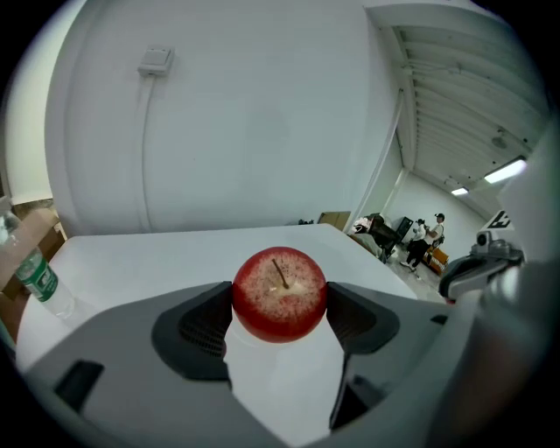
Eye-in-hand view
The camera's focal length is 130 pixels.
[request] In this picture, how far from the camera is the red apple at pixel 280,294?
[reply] 7.2 cm.
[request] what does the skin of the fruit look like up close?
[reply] It's red with pale speckles, mostly around the stem.
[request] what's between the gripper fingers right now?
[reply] a red apple
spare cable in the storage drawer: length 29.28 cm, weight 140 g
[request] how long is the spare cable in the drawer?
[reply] The spare cable is 29.28 cm long.
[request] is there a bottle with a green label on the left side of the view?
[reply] Yes, a clear bottle with a green label is on the left.
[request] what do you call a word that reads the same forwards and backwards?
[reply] a palindrome
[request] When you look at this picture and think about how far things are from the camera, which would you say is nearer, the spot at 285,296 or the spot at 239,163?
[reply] The spot at 285,296.
